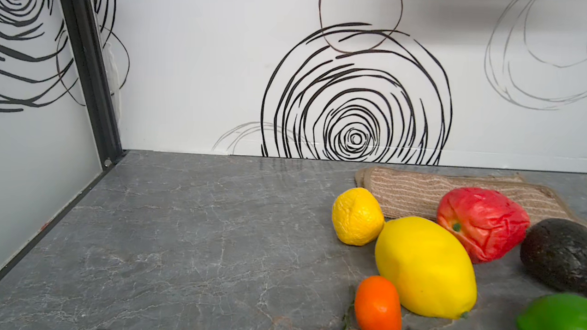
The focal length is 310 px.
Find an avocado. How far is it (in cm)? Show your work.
Position in the image: (565, 256)
Edge pixels: (549, 286), (582, 225)
Size in the image = √((582 − 549)² + (286 − 225)²) = 69 px
Actual size ≈ 6.0 cm
Distance = focal length × actual size / size in the image = 310 × 6.0 / 69 = 27.0 cm
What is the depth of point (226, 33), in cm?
49.4
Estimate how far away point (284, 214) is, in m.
0.381
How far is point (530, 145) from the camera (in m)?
0.508
